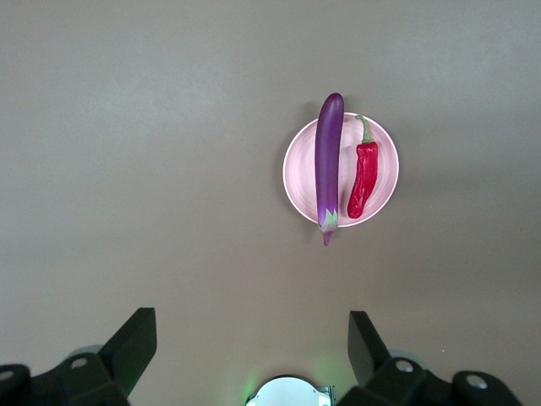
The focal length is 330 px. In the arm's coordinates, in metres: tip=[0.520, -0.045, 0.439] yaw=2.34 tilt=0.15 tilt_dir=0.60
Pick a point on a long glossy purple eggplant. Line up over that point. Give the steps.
Long glossy purple eggplant: at (331, 116)
Where the gripper would land: (273, 183)
Offset right in the image ~ 0.092 m
Offset up in the image ~ 0.113 m
Image right, in the arm's axes = (cos(yaw), sin(yaw)) = (cos(2.34), sin(2.34)) = (-0.696, 0.718)
Image up, in the arm's axes = (-sin(yaw), cos(yaw)) = (-0.718, -0.696)
Move = offset right * image right + offset up * image up = 0.092 * (-0.696, 0.718) + 0.113 * (-0.718, -0.696) = (-0.145, -0.013) m
Goal = tip + move = (0.520, -0.045) + (-0.145, -0.013) = (0.375, -0.058) m
Length of the move = sqrt((-0.145)**2 + (-0.013)**2) = 0.146 m
Already lined up (within 0.02 m)? 0.146 >= 0.02, so no
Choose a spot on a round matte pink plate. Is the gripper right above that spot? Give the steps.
Round matte pink plate: at (299, 171)
Where the gripper would land: (273, 183)
Offset right in the image ~ 0.046 m
Offset up in the image ~ 0.022 m
Image right, in the arm's axes = (cos(yaw), sin(yaw)) = (cos(2.34), sin(2.34)) = (-0.696, 0.718)
Image up, in the arm's axes = (-sin(yaw), cos(yaw)) = (-0.718, -0.696)
Move = offset right * image right + offset up * image up = 0.046 * (-0.696, 0.718) + 0.022 * (-0.718, -0.696) = (-0.048, 0.018) m
Goal = tip + move = (0.520, -0.045) + (-0.048, 0.018) = (0.472, -0.027) m
Length of the move = sqrt((-0.048)**2 + 0.018**2) = 0.051 m
Lined up (within 0.02 m)? 0.051 >= 0.02, so no
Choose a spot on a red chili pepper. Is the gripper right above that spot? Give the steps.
Red chili pepper: at (367, 150)
Where the gripper would land: (273, 183)
Offset right in the image ~ 0.154 m
Offset up in the image ~ 0.060 m
Image right, in the arm's axes = (cos(yaw), sin(yaw)) = (cos(2.34), sin(2.34)) = (-0.696, 0.718)
Image up, in the arm's axes = (-sin(yaw), cos(yaw)) = (-0.718, -0.696)
Move = offset right * image right + offset up * image up = 0.154 * (-0.696, 0.718) + 0.060 * (-0.718, -0.696) = (-0.150, 0.069) m
Goal = tip + move = (0.520, -0.045) + (-0.150, 0.069) = (0.370, 0.024) m
Length of the move = sqrt((-0.150)**2 + 0.069**2) = 0.165 m
Lined up (within 0.02 m)? 0.165 >= 0.02, so no
